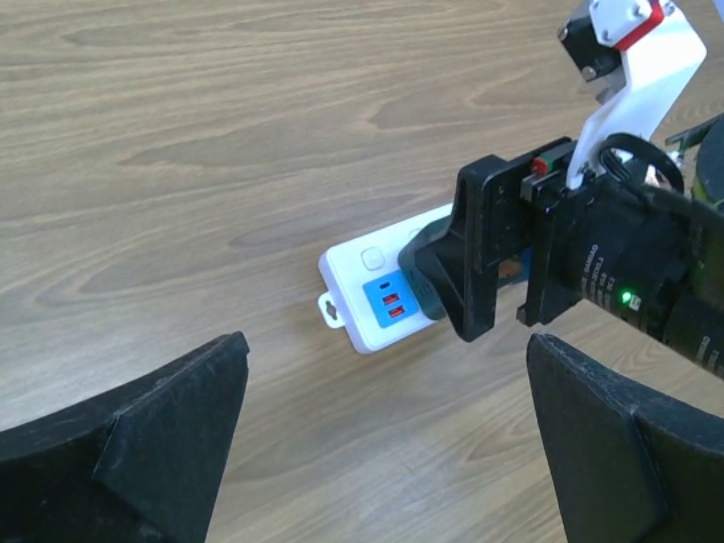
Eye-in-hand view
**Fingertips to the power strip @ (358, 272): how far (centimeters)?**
21.9

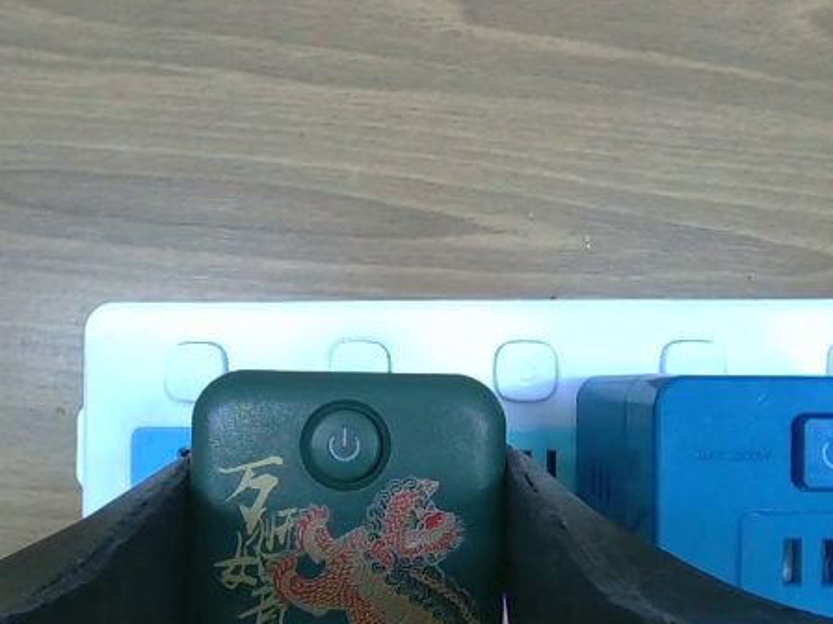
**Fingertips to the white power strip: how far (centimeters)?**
4.8

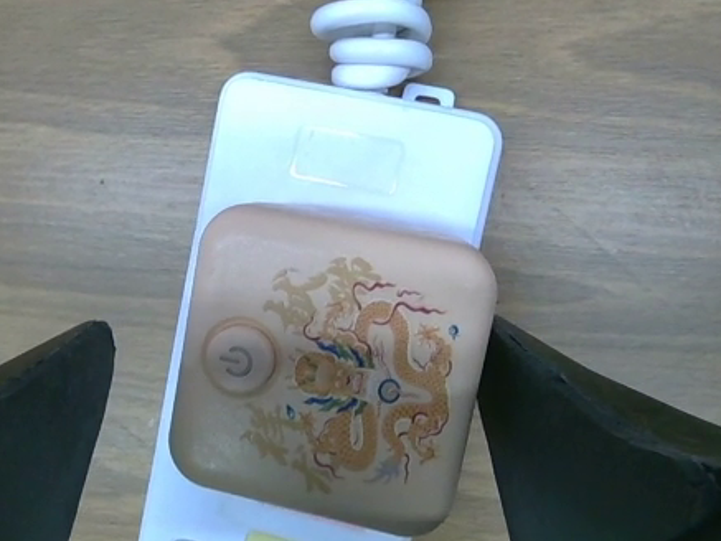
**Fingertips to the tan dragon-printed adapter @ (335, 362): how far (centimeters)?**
3.1

